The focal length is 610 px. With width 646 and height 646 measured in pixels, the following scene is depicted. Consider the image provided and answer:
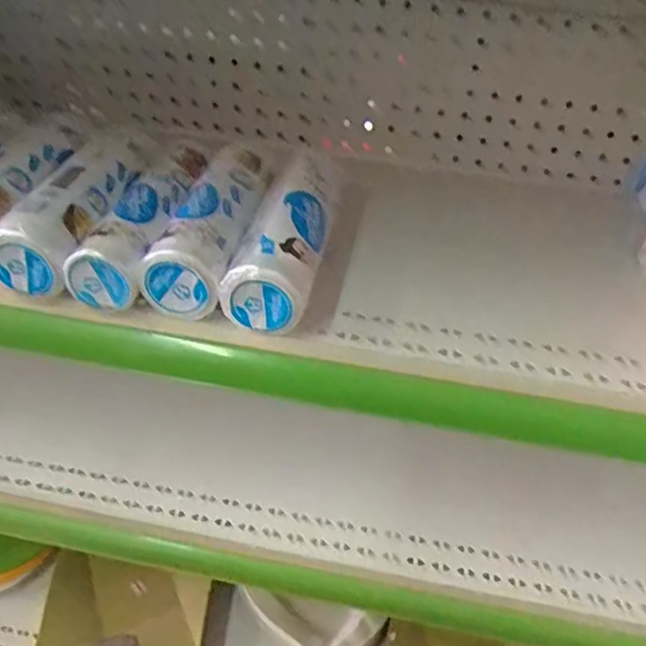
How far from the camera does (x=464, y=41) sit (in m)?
0.604

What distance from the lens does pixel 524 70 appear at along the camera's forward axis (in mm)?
610

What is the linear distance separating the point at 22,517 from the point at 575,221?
0.684 meters

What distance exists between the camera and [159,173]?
505mm

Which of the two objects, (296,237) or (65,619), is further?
(65,619)

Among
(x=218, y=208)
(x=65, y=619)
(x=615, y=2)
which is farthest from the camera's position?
(x=65, y=619)

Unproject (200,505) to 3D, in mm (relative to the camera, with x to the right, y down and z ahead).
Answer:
(-132, 196, 658)

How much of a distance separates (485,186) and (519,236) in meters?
0.083

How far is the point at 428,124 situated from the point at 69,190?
39.1 cm

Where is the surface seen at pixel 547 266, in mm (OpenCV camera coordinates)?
(269, -67, 736)

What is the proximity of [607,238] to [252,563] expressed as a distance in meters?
0.531

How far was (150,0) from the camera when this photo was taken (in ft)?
2.185

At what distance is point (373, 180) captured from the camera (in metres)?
0.589

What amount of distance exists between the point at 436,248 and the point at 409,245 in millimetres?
41

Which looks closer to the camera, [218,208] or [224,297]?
[224,297]

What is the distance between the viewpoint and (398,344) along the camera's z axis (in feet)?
1.430

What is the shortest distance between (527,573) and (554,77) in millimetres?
495

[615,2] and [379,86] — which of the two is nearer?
[615,2]

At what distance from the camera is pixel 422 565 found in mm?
618

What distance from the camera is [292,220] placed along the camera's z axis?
0.440 meters

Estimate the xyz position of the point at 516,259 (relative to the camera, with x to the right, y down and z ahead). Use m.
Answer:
(0.231, -0.076, 0.733)

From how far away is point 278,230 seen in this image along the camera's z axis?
42.9 cm

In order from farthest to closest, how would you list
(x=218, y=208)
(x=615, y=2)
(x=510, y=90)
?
(x=510, y=90) > (x=615, y=2) > (x=218, y=208)
